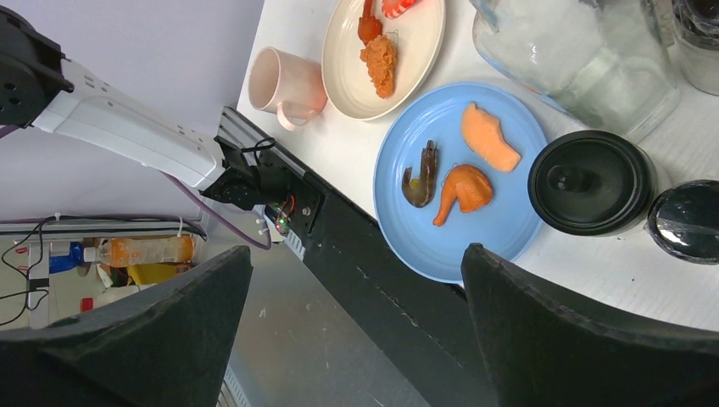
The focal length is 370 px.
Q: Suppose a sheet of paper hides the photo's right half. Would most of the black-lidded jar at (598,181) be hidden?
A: Yes
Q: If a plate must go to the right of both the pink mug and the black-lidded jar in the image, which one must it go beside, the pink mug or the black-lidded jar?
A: The black-lidded jar
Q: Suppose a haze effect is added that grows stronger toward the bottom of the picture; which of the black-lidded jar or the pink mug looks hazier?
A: The black-lidded jar
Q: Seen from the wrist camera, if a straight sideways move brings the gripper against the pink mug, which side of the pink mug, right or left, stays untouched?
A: Left
